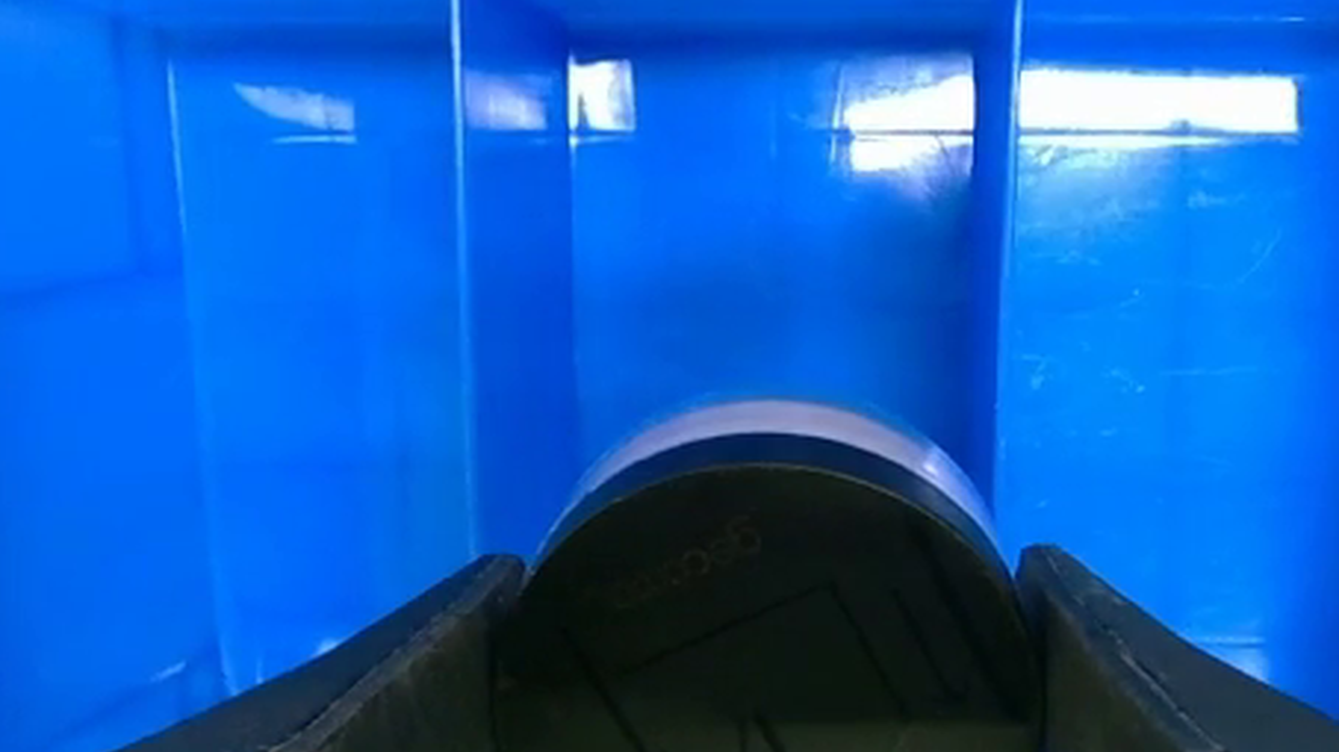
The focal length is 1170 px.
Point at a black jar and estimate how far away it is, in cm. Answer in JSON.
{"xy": [765, 712], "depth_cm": 12.3}
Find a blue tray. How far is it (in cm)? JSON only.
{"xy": [311, 296], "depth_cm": 23.8}
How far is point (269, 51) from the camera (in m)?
0.226
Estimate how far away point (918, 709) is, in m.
0.122
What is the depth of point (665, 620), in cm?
12.1
